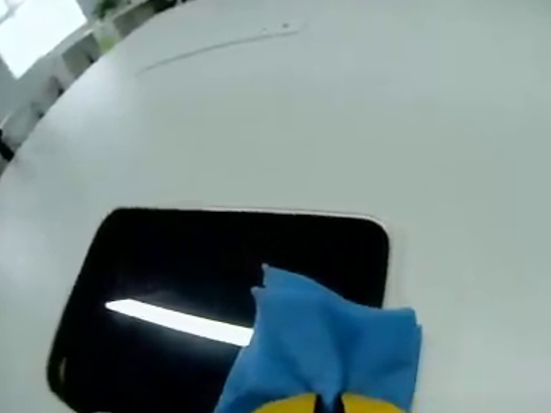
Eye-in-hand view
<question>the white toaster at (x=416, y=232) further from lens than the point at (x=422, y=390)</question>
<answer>No white toaster in view.</answer>
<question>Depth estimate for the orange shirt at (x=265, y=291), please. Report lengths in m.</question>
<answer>Not in frame.</answer>
<question>distance from camera to the point at (x=282, y=40)? Report lengths in m.</question>
<answer>0.370 m.</answer>
<question>At which pixel can you see a blue cleaning cloth, and how far away, in m?</question>
<answer>(x=318, y=346), 0.109 m</answer>
<question>The point at (x=404, y=363) vs the point at (x=188, y=144), which is nearer the lens?</question>
<answer>The point at (x=404, y=363).</answer>
